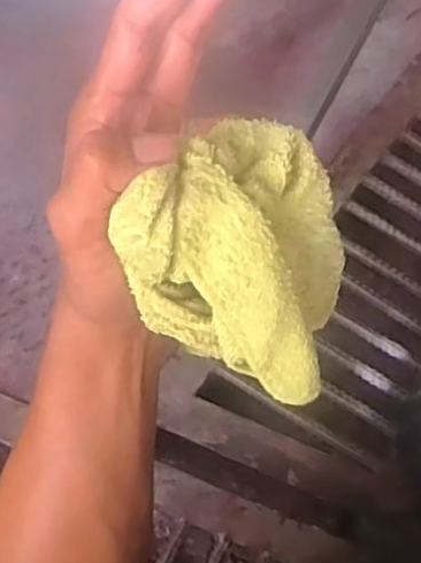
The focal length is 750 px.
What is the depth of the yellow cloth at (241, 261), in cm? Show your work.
Opposite edges: (275, 121), (276, 401)
Actual size: about 10.9 cm
Size in the image = sqrt((276 - 275)^2 + (401 - 121)^2) = 280 px
Distance from the camera = focal length * actual size / size in the image = 750 * 10.9 / 280 = 29.2 cm
